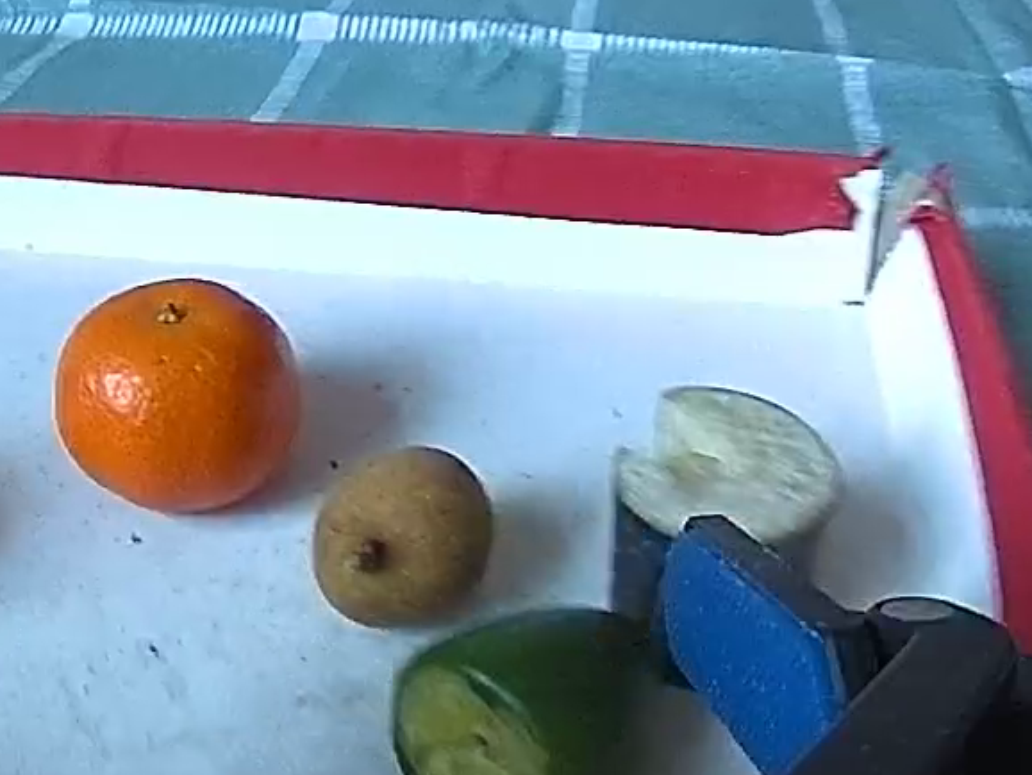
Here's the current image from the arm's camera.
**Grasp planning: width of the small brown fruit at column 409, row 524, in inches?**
1.1 in

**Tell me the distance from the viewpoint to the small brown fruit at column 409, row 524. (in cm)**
20.2 cm

